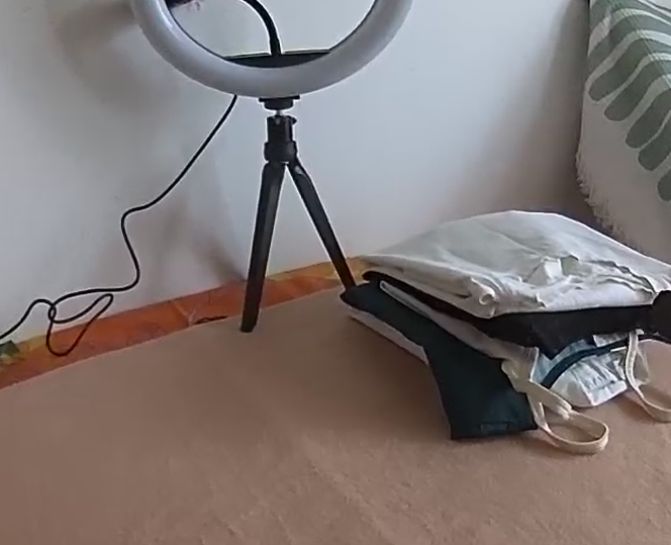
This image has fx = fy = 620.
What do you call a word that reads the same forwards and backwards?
A palindrome
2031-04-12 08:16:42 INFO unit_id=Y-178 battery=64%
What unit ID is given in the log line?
The unit ID in the log line is Y-178.
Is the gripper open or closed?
It's not possible to tell, because the gripper's jaws can't be clearly seen in the photo.
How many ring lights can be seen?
One
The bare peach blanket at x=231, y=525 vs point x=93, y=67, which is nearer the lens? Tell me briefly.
Going with the bare peach blanket at x=231, y=525.
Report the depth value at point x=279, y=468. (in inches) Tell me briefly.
16.1 inches.
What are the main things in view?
A ring light on a tripod, a black cable, a pile of folded fabric items, and patterned fabric
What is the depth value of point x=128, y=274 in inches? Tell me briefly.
Around 26.0 inches.
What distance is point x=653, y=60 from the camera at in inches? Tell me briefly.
Approximately 32.4 inches.
